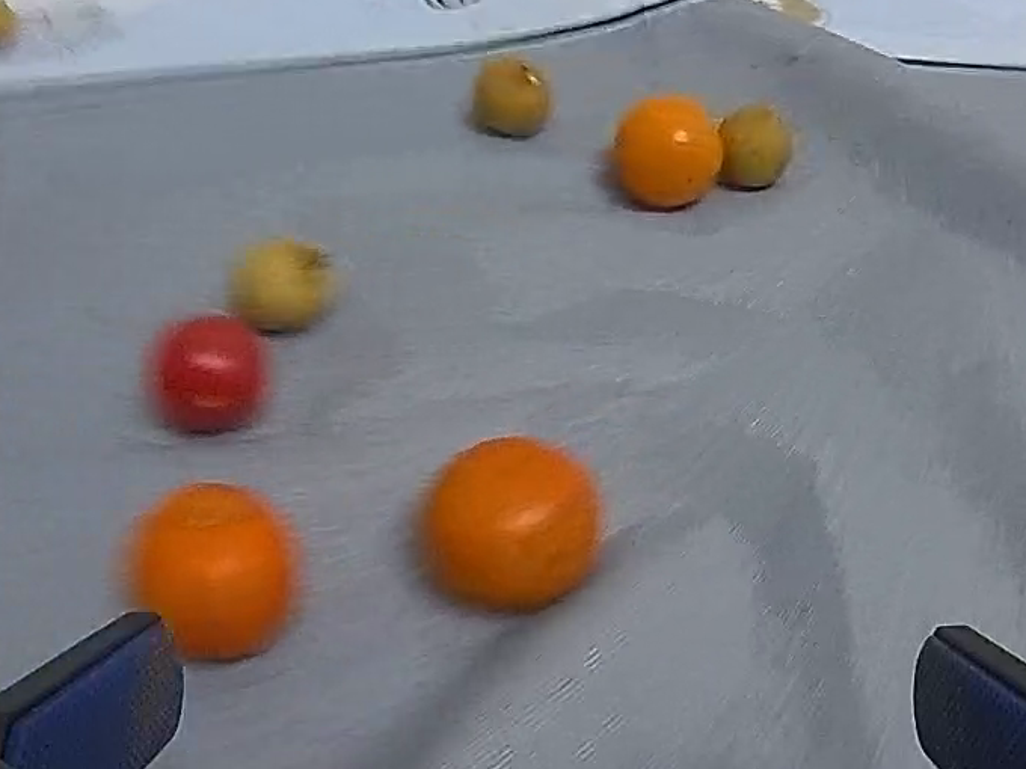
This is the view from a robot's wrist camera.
> Give me the depth of the yellow fruit at x=287, y=281. Answer in meters. Number only.
0.296
> quick check: the orange fruit at x=513, y=511 or the red tomato at x=202, y=362 closer to cam?
orange fruit
> width of the yellow fruit at x=287, y=281? Answer in meters. Number only.
0.029
> how wide the orange fruit at x=513, y=511 is? Answer in meters. Number only.
0.038
